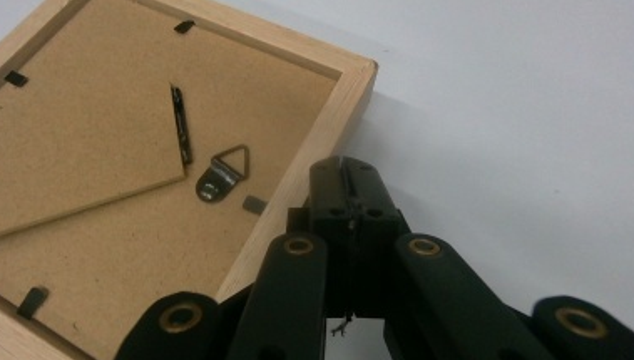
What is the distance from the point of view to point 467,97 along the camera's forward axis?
16.9 centimetres

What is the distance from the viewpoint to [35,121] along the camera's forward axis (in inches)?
5.90

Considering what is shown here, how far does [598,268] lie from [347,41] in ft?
0.468

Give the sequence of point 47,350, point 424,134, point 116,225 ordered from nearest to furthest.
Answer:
point 47,350 → point 116,225 → point 424,134

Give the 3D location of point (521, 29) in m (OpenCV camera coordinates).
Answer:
(0.103, -0.076, 0.184)

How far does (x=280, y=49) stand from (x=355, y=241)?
0.112 meters

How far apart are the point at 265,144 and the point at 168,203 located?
0.145 feet

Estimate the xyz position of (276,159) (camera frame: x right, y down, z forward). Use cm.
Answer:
(-1.6, -0.8, 14.7)

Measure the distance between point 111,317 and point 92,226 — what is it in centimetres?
3.6

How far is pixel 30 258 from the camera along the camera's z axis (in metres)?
0.131

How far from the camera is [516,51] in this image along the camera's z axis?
0.179 meters

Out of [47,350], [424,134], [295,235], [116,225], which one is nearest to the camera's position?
[295,235]

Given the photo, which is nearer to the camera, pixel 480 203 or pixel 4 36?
pixel 480 203

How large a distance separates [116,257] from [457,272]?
12.1cm

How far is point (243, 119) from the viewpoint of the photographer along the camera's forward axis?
0.153 m

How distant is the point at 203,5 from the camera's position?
169mm

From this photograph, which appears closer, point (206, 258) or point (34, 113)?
point (206, 258)

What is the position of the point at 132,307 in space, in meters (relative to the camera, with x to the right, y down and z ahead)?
(-0.061, 0.042, 0.119)

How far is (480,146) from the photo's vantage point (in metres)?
0.159

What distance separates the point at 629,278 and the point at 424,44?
5.04 inches

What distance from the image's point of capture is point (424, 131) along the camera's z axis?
0.531 ft

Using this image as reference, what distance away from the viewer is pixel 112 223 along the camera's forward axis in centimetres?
13.7

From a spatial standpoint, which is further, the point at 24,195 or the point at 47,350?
the point at 24,195
